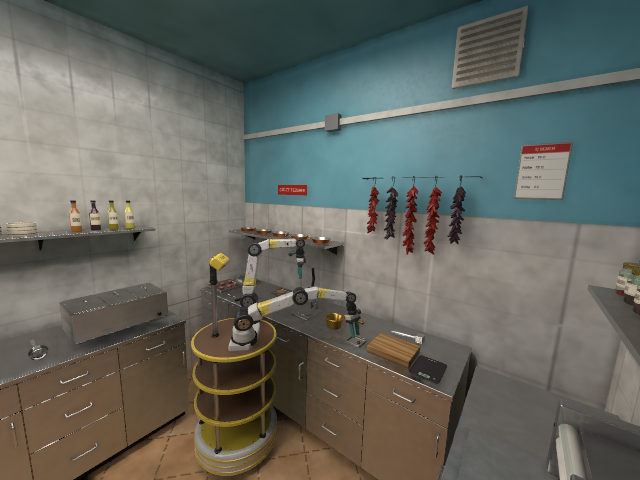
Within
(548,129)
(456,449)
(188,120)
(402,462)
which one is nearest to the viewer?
(456,449)

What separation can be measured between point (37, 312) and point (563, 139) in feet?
11.567

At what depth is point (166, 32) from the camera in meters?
2.071

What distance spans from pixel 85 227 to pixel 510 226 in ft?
9.808

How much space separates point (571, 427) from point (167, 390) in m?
2.428

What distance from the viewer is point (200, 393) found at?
198.0 centimetres

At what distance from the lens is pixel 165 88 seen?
2.381m

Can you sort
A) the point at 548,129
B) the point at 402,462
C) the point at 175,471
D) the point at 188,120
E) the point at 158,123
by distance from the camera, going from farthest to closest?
the point at 188,120 > the point at 158,123 > the point at 175,471 > the point at 402,462 > the point at 548,129

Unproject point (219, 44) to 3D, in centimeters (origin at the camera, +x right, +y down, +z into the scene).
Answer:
(-82.3, -160.1, 221.7)

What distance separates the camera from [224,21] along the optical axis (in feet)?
6.287

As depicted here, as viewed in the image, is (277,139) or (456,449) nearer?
(456,449)

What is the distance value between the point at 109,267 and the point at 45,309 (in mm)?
459

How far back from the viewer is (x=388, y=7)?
67.87 inches

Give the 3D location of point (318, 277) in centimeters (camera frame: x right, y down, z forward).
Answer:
(-1.5, 36.7, 265.1)

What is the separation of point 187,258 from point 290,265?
103.5 centimetres

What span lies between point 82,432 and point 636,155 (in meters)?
3.487

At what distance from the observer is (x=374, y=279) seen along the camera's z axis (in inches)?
89.86

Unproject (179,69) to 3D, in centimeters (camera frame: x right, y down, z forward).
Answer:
(-127.3, -154.4, 245.3)

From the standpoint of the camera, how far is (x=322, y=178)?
2499 millimetres

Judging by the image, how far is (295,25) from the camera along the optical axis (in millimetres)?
1937

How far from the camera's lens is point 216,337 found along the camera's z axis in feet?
6.255

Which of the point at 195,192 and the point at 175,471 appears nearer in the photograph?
the point at 175,471

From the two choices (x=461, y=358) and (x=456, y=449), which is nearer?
(x=456, y=449)
